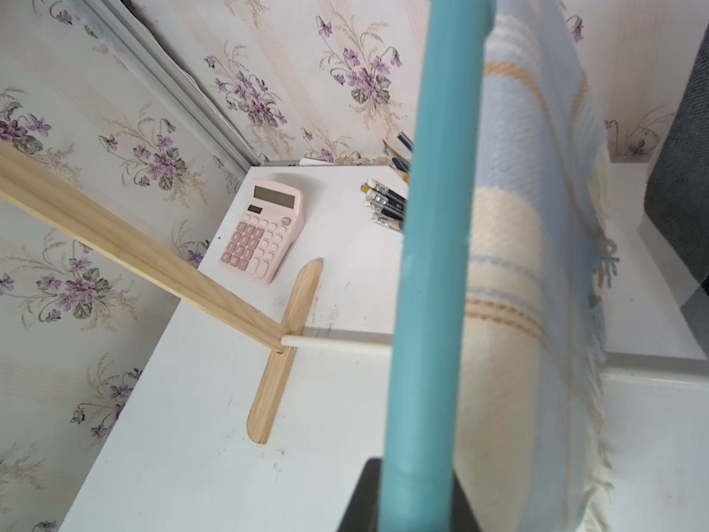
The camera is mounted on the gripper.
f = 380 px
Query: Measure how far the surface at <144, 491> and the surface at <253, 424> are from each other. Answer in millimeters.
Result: 171 millimeters
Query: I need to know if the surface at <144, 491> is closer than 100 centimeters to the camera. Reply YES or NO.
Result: YES
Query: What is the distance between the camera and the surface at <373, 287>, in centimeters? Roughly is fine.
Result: 50 centimeters
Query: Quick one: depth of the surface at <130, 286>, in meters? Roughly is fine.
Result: 0.66 meters
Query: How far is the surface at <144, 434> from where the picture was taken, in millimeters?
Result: 564 millimeters
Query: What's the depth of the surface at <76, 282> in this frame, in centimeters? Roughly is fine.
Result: 60 centimeters
